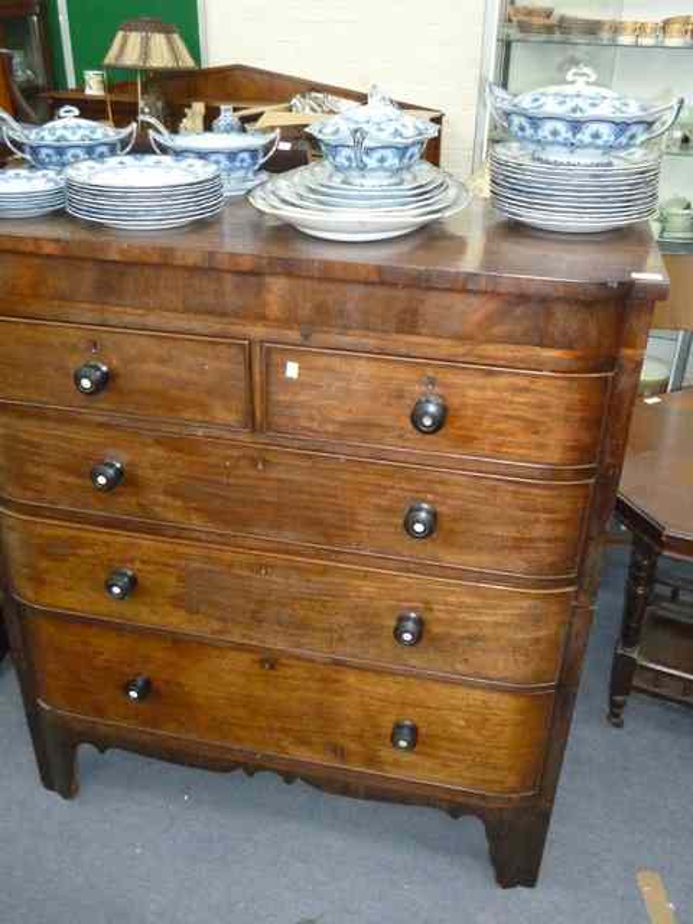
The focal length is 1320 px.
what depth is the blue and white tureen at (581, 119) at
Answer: 211.1 centimeters
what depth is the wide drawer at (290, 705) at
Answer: 253.8 centimeters
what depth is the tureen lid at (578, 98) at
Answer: 214.6 centimeters
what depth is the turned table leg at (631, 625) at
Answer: 296.2 centimeters
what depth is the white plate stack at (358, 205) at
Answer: 214.3 centimeters
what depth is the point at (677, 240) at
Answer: 407.7 centimeters
